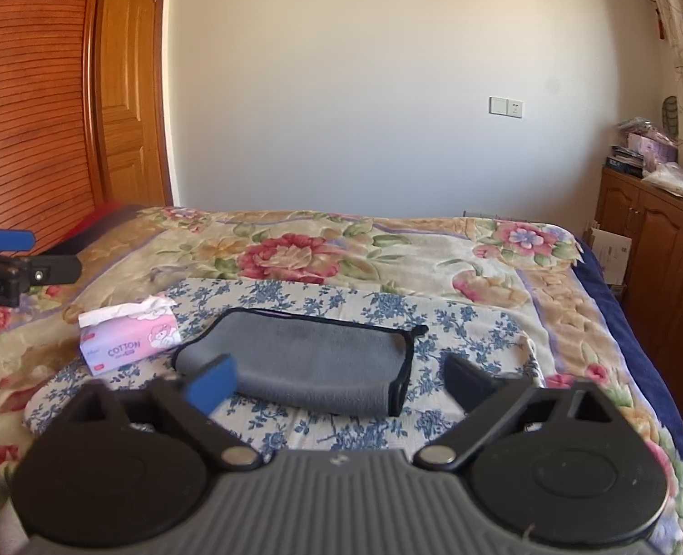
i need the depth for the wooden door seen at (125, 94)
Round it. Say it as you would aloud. one hundred thirty-seven centimetres
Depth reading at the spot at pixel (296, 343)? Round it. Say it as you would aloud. forty-six centimetres
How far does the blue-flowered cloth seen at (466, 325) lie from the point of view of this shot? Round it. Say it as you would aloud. fifty-one centimetres
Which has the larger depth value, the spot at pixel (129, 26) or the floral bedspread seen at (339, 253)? the spot at pixel (129, 26)
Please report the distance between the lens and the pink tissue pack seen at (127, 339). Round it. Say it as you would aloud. forty centimetres
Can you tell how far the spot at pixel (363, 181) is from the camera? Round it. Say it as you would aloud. one hundred seventy centimetres
